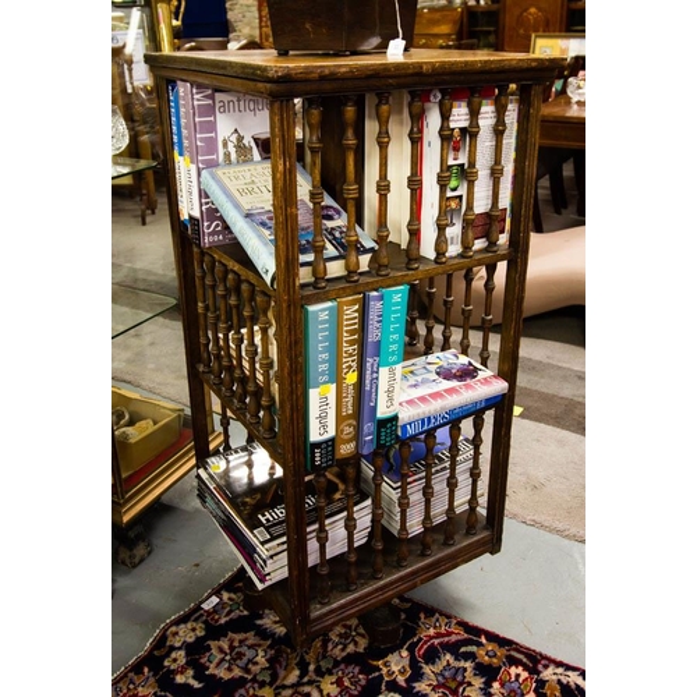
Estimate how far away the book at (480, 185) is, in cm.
120.6
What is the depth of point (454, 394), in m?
1.33
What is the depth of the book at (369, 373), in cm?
116.1
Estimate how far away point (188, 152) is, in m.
1.25
